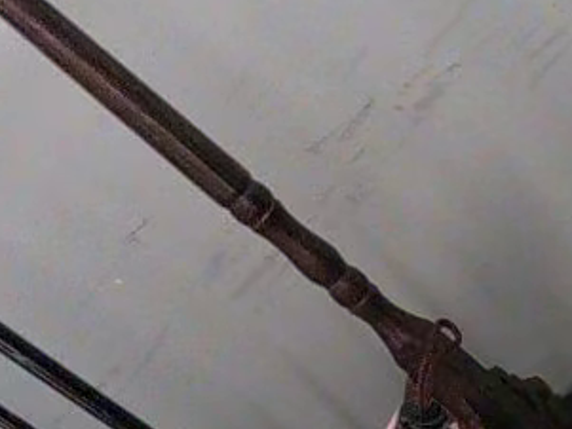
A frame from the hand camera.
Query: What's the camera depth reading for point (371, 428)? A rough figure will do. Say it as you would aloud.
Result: Four hundred thirty-five millimetres
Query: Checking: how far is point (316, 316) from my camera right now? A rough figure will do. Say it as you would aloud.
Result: Three hundred ninety-nine millimetres
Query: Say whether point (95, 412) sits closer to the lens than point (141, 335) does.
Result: Yep
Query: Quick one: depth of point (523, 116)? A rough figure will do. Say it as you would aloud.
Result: Three hundred twelve millimetres
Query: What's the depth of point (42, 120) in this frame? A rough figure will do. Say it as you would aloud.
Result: Three hundred seventy-six millimetres
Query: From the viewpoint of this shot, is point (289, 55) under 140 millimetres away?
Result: Nope
